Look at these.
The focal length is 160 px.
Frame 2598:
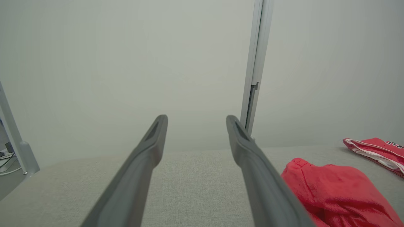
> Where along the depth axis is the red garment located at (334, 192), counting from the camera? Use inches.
About 7.2 in.
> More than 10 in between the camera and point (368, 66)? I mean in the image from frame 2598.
Yes.
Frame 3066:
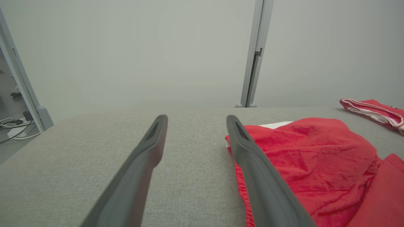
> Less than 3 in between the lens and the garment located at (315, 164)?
No.
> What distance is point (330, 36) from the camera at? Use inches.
About 25.2 in.
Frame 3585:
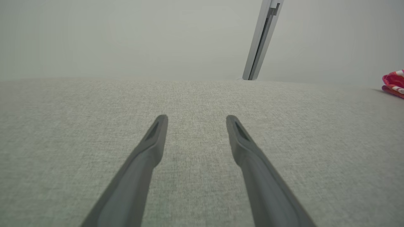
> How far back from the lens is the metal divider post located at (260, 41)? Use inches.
About 22.0 in.
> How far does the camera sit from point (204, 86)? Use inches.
About 10.3 in.
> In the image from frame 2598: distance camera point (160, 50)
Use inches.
About 22.5 in.
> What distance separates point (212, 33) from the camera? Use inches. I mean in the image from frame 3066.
About 24.2 in.
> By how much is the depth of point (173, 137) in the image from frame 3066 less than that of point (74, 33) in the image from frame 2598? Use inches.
8.1 in.
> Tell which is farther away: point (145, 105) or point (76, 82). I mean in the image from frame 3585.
Point (76, 82).
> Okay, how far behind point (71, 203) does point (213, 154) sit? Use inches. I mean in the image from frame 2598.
About 5.9 in.
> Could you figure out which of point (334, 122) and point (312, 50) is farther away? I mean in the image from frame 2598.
Point (334, 122).
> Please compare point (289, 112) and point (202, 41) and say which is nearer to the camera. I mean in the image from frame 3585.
Point (289, 112).
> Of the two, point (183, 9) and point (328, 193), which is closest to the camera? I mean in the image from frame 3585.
Point (328, 193).
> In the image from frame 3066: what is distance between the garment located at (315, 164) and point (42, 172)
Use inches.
About 16.1 in.
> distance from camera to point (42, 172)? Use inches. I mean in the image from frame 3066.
About 9.5 in.
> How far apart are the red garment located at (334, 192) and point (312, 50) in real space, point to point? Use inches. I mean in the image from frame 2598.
About 24.7 in.
